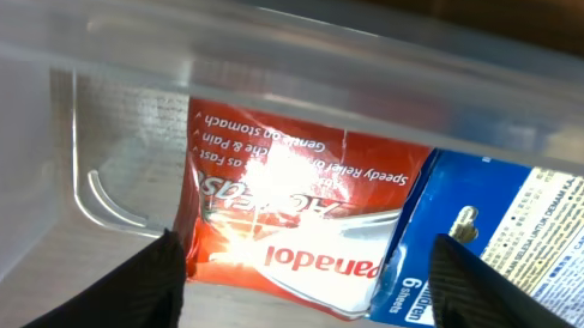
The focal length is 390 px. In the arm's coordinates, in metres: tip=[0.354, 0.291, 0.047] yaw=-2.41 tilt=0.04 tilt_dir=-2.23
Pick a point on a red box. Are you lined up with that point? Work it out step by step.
Red box: at (288, 220)
Spot straight below the gripper: (304, 221)
Gap right in the picture: about -0.005 m
Gap up in the picture: about 0.000 m
Picture right, in the arm's axes = (cos(yaw), sin(yaw)) = (cos(-2.41), sin(-2.41)) = (-0.744, -0.668)
Picture up, in the arm's axes = (-sin(yaw), cos(yaw)) = (0.668, -0.744)
Move = gap right * picture right + gap up * picture up = -0.005 * (-0.744, -0.668) + 0.000 * (0.668, -0.744) = (0.004, 0.003) m
Target = tip + move = (0.354, 0.291) + (0.004, 0.003) = (0.358, 0.294) m
Distance to move = sqrt(0.004^2 + 0.003^2) = 0.005 m
Lined up (within 0.02 m)? 0.005 < 0.02, so yes
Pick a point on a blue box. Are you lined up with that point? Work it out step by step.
Blue box: at (551, 243)
Spot straight below the gripper: (304, 221)
Gap right in the picture: about 0.086 m
Gap up in the picture: about -0.024 m
Picture right, in the arm's axes = (cos(yaw), sin(yaw)) = (cos(-2.41), sin(-2.41)) = (-0.744, -0.668)
Picture up, in the arm's axes = (-sin(yaw), cos(yaw)) = (0.668, -0.744)
Move = gap right * picture right + gap up * picture up = 0.086 * (-0.744, -0.668) + (-0.024) * (0.668, -0.744) = (-0.080, -0.040) m
Target = tip + move = (0.354, 0.291) + (-0.080, -0.040) = (0.274, 0.251) m
Distance to move = sqrt((-0.080)^2 + (-0.040)^2) = 0.089 m
Lined up (within 0.02 m)? 0.089 >= 0.02, so no
